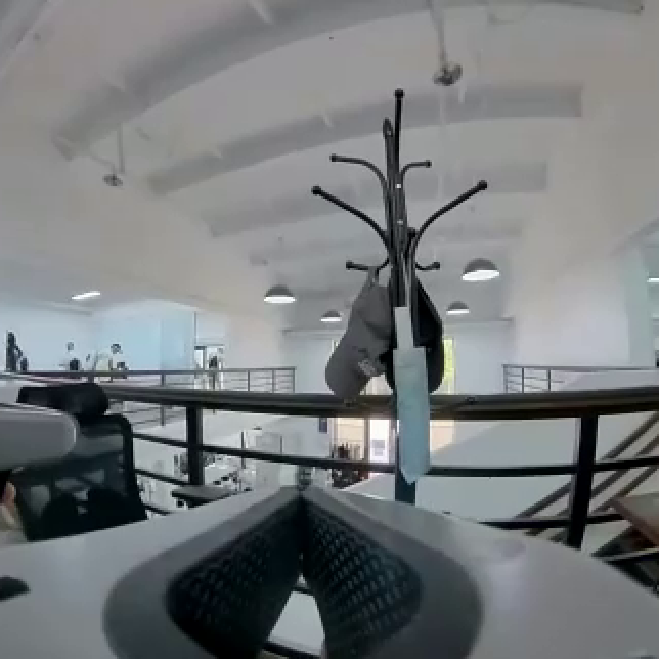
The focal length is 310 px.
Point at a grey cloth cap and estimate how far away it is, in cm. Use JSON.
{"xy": [363, 350], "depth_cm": 65.5}
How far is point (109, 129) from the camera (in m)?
2.709
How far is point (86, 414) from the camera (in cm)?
107.0
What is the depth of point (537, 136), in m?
2.736
